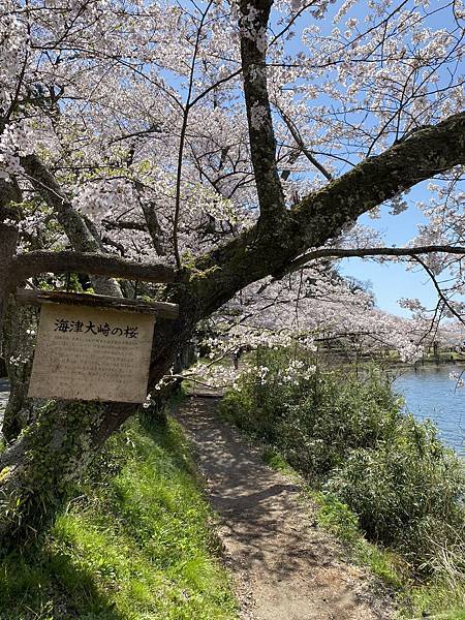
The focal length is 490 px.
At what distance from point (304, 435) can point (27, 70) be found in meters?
7.16

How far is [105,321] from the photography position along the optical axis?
284cm

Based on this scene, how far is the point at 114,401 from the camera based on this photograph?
2.88 metres

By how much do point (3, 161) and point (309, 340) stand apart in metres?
5.43

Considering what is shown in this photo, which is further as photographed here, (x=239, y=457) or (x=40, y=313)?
(x=239, y=457)

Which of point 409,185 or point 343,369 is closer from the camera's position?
point 409,185

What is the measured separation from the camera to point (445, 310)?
4.68m

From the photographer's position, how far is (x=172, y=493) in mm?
5461

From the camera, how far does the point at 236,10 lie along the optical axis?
346 centimetres

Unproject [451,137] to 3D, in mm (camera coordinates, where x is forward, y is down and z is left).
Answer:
(3012, -1052, -1337)

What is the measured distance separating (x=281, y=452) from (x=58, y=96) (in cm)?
672

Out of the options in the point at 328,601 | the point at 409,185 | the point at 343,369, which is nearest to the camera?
the point at 409,185

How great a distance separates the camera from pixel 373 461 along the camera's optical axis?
22.3 ft

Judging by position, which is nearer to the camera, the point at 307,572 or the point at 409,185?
the point at 409,185

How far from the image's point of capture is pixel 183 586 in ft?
12.4

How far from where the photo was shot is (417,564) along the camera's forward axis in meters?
5.44

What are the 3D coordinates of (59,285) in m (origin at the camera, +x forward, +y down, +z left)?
(4.89, -0.24, 1.72)

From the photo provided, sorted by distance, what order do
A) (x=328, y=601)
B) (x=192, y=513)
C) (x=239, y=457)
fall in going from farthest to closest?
(x=239, y=457) → (x=192, y=513) → (x=328, y=601)

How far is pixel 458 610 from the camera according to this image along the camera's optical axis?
3896 millimetres

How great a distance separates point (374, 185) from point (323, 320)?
10.2m

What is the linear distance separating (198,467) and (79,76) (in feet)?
19.6

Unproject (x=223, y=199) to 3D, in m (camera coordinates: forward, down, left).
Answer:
(5.33, -1.19, 0.10)

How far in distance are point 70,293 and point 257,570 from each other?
362cm
